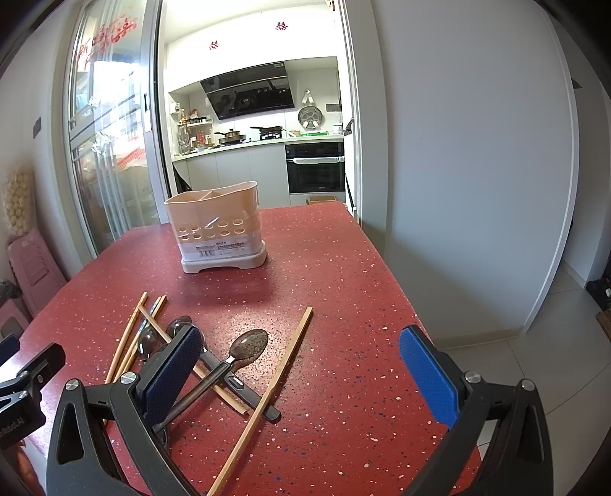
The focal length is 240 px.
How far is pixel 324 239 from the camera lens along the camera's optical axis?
46.1cm

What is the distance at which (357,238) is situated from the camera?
449mm

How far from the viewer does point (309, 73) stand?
1.872 m

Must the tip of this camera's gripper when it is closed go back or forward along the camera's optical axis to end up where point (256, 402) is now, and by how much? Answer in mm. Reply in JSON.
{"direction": "forward", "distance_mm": 44}

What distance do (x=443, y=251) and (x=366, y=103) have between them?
1.483 feet

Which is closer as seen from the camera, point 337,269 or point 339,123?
point 337,269

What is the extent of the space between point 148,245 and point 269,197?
1.680 metres

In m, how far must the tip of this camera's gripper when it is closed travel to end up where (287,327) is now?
0.138

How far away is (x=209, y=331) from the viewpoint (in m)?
0.259

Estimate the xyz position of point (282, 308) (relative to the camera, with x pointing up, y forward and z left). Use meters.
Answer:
(-0.059, 0.289, 0.021)

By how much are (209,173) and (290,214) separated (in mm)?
1821

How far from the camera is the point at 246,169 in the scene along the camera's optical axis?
2012 mm

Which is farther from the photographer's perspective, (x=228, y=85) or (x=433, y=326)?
(x=228, y=85)

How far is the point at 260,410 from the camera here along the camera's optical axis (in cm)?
16.2

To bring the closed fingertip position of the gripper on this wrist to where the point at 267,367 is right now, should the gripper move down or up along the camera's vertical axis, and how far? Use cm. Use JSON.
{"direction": "down", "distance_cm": 6.8}

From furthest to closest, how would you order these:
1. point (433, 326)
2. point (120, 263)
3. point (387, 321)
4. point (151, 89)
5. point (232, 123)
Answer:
1. point (232, 123)
2. point (433, 326)
3. point (151, 89)
4. point (120, 263)
5. point (387, 321)

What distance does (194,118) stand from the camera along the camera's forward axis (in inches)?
83.82

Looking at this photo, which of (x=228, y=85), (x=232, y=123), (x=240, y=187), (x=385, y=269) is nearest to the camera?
(x=385, y=269)

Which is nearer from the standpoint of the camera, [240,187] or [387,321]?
[387,321]

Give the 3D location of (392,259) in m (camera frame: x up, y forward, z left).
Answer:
(0.005, 0.627, -0.263)

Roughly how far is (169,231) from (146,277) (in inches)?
10.83

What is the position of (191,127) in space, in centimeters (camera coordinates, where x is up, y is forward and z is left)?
(150.9, 214.3, 121.5)

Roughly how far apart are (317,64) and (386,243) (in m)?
2.169

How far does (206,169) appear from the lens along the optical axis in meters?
2.047

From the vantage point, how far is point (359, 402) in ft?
0.554

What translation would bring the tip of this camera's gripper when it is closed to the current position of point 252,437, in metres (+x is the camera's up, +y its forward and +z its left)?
(-0.104, 0.017, 0.038)

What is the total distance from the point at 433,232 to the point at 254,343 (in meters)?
0.558
